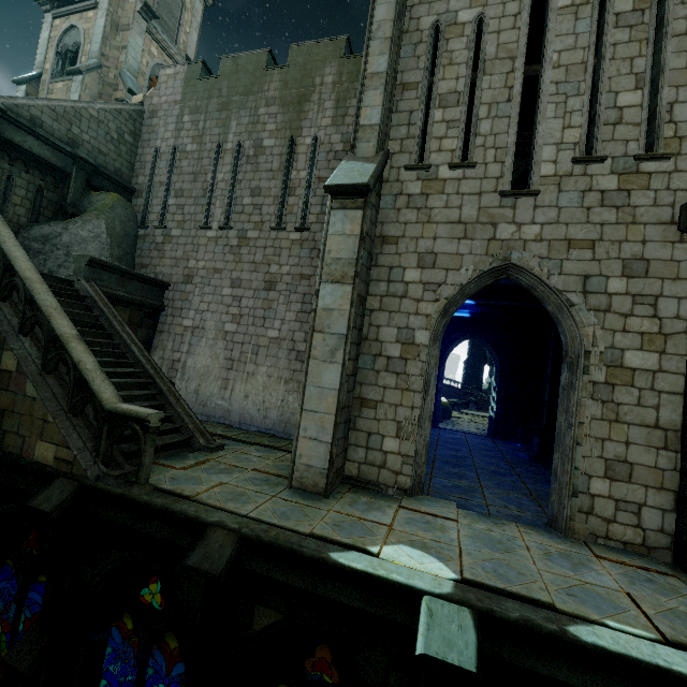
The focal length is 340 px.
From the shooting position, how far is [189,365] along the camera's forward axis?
12.4 meters

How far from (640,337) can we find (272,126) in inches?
529

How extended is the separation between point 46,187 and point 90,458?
11218 mm

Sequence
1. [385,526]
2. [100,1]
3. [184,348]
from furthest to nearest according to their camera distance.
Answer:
[100,1]
[184,348]
[385,526]

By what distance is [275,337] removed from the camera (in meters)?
11.6

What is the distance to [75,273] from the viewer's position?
1051 centimetres

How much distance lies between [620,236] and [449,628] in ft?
23.2

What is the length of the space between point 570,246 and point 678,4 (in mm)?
4993

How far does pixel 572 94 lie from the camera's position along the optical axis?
6.94 metres

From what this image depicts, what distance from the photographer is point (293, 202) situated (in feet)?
41.0

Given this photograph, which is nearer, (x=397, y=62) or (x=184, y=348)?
(x=397, y=62)

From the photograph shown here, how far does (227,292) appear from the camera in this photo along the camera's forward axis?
12.6 meters

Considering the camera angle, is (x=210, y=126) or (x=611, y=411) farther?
(x=210, y=126)

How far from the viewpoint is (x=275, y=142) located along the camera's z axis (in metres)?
13.0

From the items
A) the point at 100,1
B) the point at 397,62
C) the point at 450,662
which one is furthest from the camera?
the point at 100,1

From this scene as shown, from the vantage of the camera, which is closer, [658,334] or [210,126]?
[658,334]

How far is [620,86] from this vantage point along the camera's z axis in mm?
6707

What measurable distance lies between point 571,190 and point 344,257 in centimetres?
467

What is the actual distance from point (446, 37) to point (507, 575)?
10648 mm

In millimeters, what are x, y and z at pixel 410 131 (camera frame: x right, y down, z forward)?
(1537, -4856, 7867)

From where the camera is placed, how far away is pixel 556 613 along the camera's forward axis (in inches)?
159

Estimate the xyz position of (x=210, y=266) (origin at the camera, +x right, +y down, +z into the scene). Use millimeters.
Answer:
(-5041, -2919, 13062)

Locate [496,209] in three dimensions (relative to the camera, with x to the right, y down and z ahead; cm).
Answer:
(318, -278, 714)
